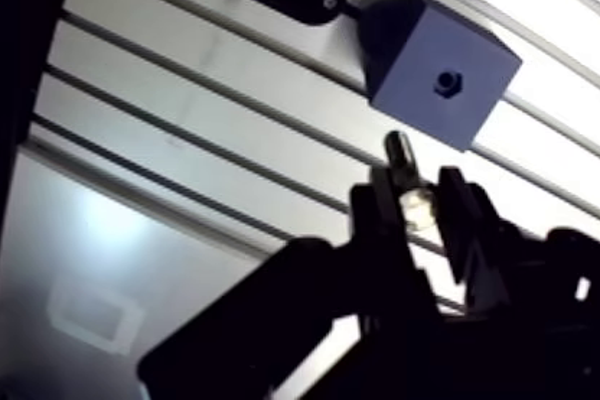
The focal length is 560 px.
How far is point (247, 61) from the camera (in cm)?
41.4
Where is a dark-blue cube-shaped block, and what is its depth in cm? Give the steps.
Position in the image: (440, 65)
Endpoints: (396, 118), (455, 13)
Size in pixels = sqrt((455 - 396)**2 + (118 - 13)**2) = 120 px
Physical size ~ 7.6 cm
Depth = focal length * physical size / size in pixels = 560 * 7.6 / 120 = 35.5 cm
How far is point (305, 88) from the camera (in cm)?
42.2
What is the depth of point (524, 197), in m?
0.46
